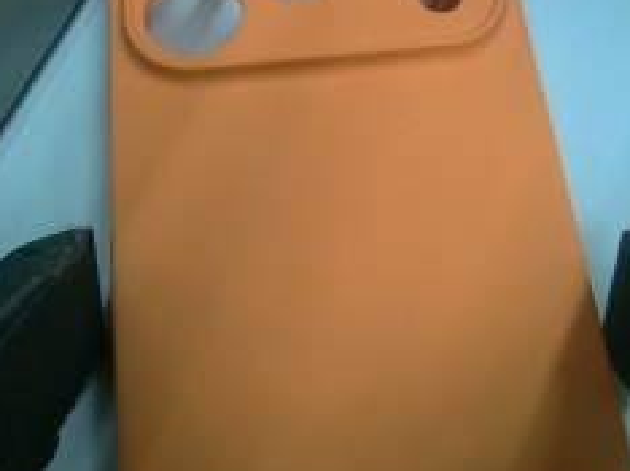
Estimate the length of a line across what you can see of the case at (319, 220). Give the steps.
True size ≈ 6.9 cm
Edge pixels: (114, 220), (574, 220)
Apparent size = 574 - 114 = 460 px
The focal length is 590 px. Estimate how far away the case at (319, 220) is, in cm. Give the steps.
Depth = focal length × true size / apparent size = 590 × 6.9 / 460 = 8.8 cm
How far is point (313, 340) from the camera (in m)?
0.083
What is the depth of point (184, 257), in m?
0.086
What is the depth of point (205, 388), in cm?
8.1
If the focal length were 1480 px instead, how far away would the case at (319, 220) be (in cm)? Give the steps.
Depth = focal length × true size / apparent size = 1480 × 6.9 / 460 = 22.2 cm
